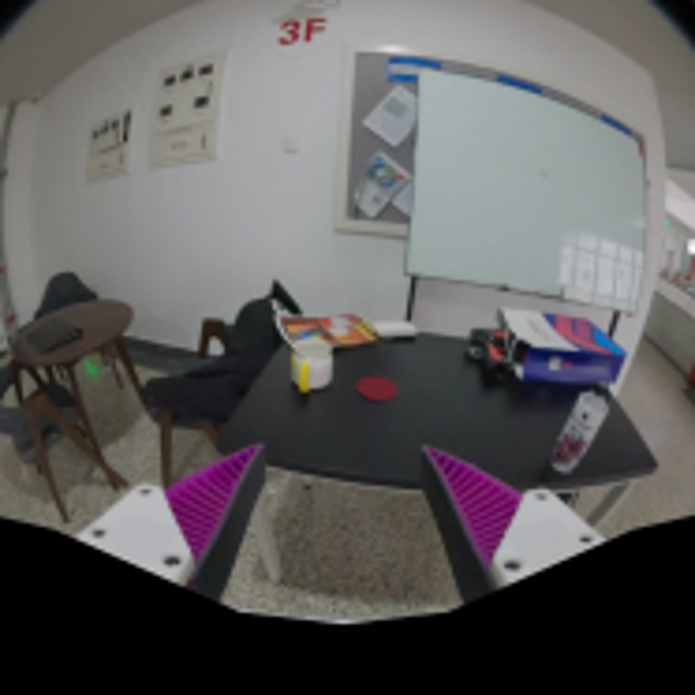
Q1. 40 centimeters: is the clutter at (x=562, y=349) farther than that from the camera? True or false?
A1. True.

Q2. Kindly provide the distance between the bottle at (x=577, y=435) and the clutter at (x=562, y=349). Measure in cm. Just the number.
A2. 36.5

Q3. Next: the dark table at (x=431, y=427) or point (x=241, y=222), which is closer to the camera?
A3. dark table at (x=431, y=427)

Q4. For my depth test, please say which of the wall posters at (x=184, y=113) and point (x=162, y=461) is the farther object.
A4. wall posters at (x=184, y=113)

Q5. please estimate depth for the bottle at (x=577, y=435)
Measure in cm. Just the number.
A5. 45.9

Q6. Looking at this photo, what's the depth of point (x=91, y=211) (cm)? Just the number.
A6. 175.8

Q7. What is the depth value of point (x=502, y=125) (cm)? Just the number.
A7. 96.0

